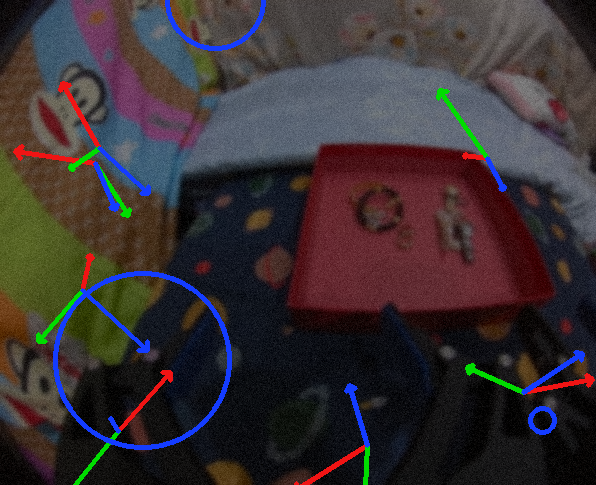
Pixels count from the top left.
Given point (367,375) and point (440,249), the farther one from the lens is point (440,249).
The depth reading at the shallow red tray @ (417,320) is 14.3 centimeters.
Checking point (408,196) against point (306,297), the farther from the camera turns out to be point (408,196).
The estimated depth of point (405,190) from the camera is 28.2 centimeters.
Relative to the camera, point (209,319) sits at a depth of 10.1 centimeters.
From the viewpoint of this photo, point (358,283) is 20.8 centimeters away.
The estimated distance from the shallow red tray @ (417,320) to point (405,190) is 19.8 centimeters.
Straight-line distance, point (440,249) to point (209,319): 23.0 centimeters.
